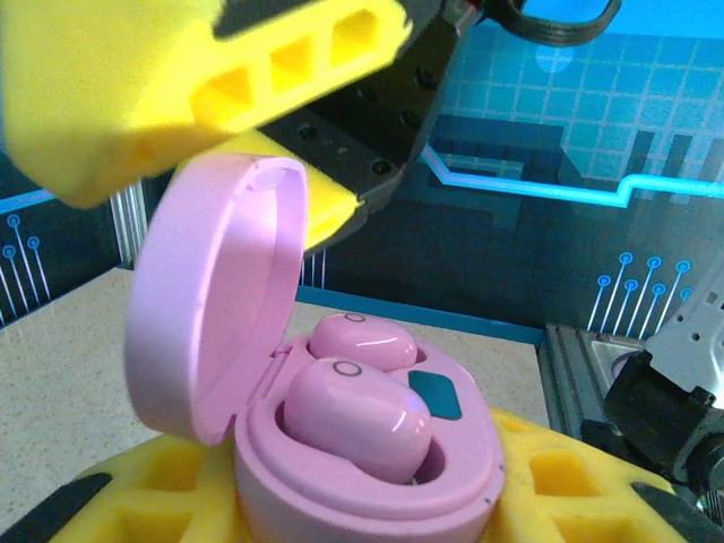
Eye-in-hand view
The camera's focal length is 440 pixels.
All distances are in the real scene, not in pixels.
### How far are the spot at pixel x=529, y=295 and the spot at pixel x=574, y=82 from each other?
Looks like 30.1 cm.

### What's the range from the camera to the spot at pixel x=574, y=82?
About 54.9 cm.

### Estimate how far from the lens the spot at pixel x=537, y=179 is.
That's 60.3 cm.

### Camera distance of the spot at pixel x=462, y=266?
68.0 cm.

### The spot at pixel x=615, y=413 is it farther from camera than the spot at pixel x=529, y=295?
No.

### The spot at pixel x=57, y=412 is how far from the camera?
The depth is 45.6 cm.

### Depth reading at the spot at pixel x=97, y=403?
Roughly 47.1 cm.

